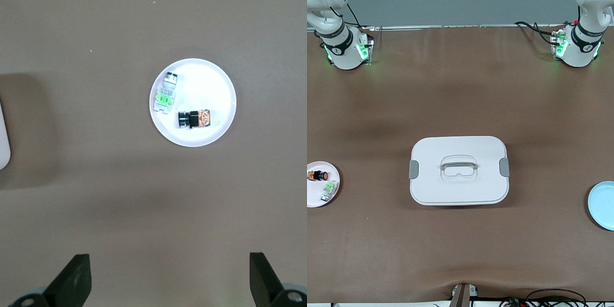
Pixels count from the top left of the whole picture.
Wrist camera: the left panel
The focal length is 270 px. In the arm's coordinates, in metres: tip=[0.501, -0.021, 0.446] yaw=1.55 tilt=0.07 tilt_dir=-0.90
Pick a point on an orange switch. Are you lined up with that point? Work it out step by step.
Orange switch: pixel (196, 118)
Where the gripper would land: (191, 153)
Error right in the picture ≈ 0.011 m
Error up in the picture ≈ 0.079 m
Picture right, in the arm's axes = (cos(yaw), sin(yaw)) = (cos(1.55), sin(1.55)) = (0.021, 1.000)
Picture up, in the arm's axes = (-sin(yaw), cos(yaw)) = (-1.000, 0.021)
Move = error right × picture right + error up × picture up = 0.011 × (0.021, 1.000) + 0.079 × (-1.000, 0.021) = (-0.079, 0.013) m
Target = tip + move = (0.501, -0.021) + (-0.079, 0.013) = (0.422, -0.008) m
Distance to move = √((-0.079)² + 0.013²) = 0.080 m
Lined up (within 0.02 m)? 0.080 ≥ 0.02, so no
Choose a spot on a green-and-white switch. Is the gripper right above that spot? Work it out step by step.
Green-and-white switch: pixel (166, 96)
Where the gripper would land: (191, 153)
Error right in the picture ≈ -0.049 m
Error up in the picture ≈ 0.125 m
Picture right, in the arm's axes = (cos(yaw), sin(yaw)) = (cos(1.55), sin(1.55)) = (0.021, 1.000)
Picture up, in the arm's axes = (-sin(yaw), cos(yaw)) = (-1.000, 0.021)
Move = error right × picture right + error up × picture up = -0.049 × (0.021, 1.000) + 0.125 × (-1.000, 0.021) = (-0.126, -0.046) m
Target = tip + move = (0.501, -0.021) + (-0.126, -0.046) = (0.375, -0.067) m
Distance to move = √((-0.126)² + (-0.046)²) = 0.134 m
Lined up (within 0.02 m)? 0.134 ≥ 0.02, so no
